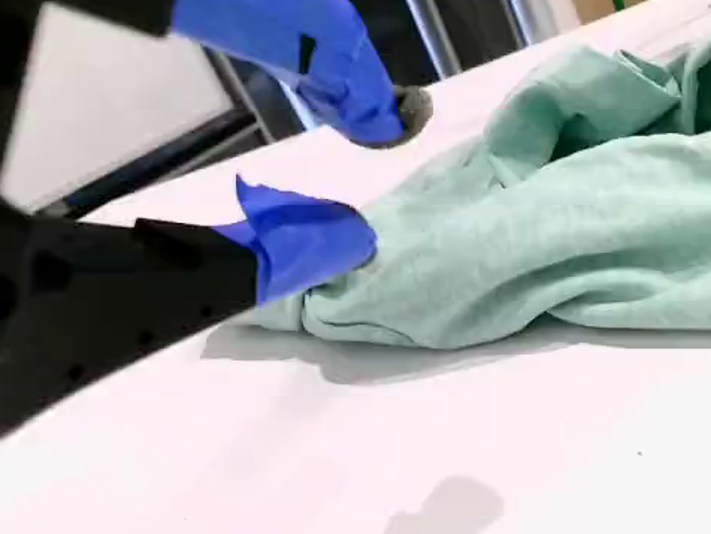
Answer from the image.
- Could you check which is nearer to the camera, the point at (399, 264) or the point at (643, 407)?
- the point at (643, 407)
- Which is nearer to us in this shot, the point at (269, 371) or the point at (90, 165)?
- the point at (269, 371)
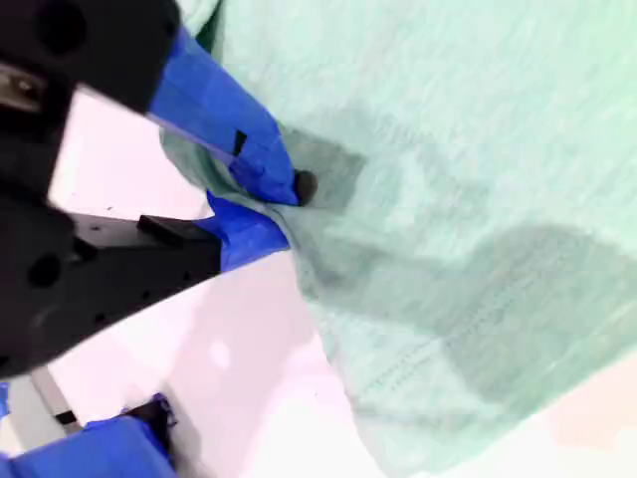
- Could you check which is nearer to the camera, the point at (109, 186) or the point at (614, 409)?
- the point at (614, 409)
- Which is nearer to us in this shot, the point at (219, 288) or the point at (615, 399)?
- the point at (615, 399)
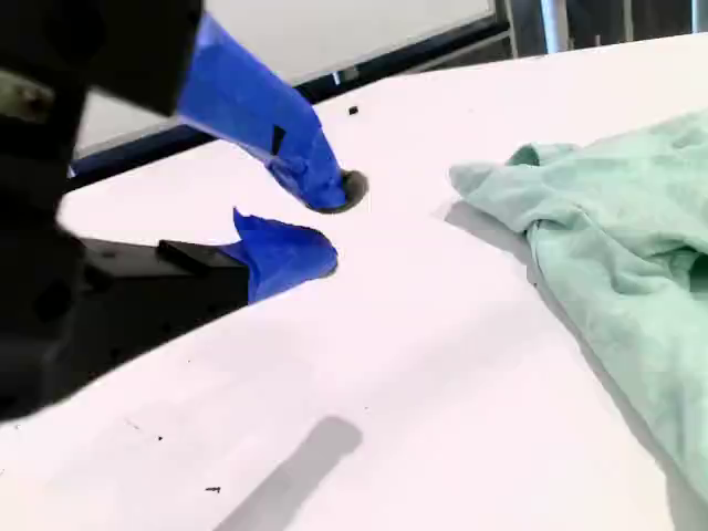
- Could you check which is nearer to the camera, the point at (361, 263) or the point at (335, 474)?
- the point at (335, 474)
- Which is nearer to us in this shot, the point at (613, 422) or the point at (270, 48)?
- the point at (613, 422)
